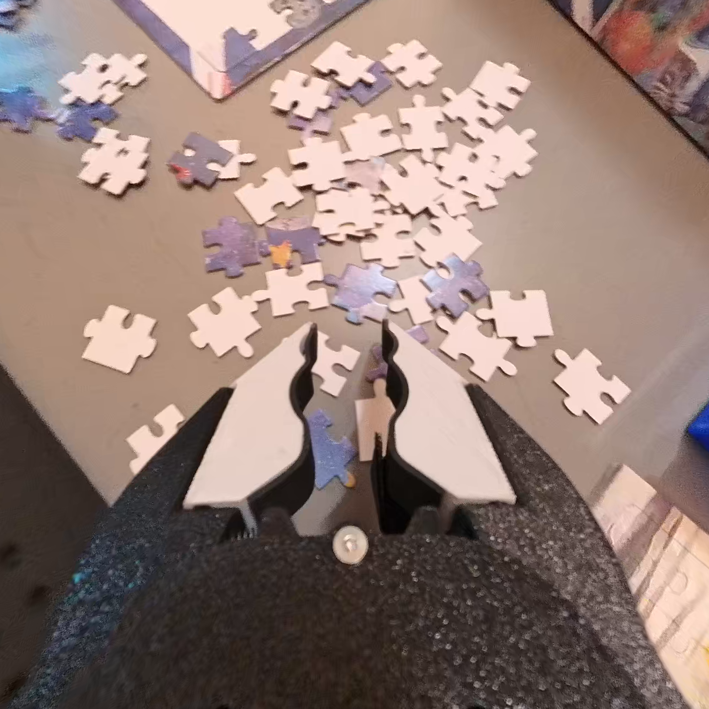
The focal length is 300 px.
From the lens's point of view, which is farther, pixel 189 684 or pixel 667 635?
pixel 667 635

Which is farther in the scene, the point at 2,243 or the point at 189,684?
the point at 2,243

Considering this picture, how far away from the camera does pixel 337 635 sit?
0.042m

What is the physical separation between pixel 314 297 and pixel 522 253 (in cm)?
12.7

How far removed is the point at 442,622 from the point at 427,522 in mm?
16

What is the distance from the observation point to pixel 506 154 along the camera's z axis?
19.0cm

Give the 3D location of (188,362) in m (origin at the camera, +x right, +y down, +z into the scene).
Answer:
(-0.090, 0.004, 0.161)

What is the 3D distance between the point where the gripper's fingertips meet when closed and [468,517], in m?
0.107

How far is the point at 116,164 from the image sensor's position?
18.1 cm

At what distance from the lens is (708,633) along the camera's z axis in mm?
140

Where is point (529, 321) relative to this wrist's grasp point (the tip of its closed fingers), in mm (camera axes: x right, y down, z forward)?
(100, -4, 17)

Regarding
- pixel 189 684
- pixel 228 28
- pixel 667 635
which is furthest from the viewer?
pixel 228 28

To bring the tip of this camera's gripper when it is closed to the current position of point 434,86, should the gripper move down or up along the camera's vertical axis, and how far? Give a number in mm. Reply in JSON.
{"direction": "up", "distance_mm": 166}

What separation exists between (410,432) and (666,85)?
0.294 metres

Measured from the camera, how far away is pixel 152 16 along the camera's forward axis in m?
0.206

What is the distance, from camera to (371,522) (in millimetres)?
147

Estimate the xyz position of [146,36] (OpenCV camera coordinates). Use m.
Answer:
(-0.141, -0.216, 0.203)

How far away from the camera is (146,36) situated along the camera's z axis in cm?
20.3

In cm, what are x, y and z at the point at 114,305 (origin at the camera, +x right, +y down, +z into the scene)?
(-13.4, -2.8, 16.7)

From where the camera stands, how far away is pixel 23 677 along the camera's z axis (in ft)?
0.379

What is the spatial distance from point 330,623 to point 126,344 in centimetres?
17.5

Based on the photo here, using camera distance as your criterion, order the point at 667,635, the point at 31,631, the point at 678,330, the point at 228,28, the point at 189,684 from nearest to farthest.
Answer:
the point at 189,684 → the point at 31,631 → the point at 667,635 → the point at 678,330 → the point at 228,28

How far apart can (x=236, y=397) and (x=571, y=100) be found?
28.2cm

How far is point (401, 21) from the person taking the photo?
211 millimetres

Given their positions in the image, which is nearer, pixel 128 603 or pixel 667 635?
pixel 128 603

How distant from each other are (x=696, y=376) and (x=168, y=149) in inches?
13.35

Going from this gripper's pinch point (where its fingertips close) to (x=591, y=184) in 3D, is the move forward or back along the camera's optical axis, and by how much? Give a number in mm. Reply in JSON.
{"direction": "forward", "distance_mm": 36}
